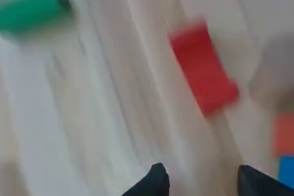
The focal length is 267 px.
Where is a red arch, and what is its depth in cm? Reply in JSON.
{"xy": [202, 67], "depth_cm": 20.6}
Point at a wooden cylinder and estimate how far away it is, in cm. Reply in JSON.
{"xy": [280, 65], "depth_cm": 15.0}
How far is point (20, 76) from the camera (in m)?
0.24
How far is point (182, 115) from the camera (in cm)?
21.6
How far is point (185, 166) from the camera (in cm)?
21.0
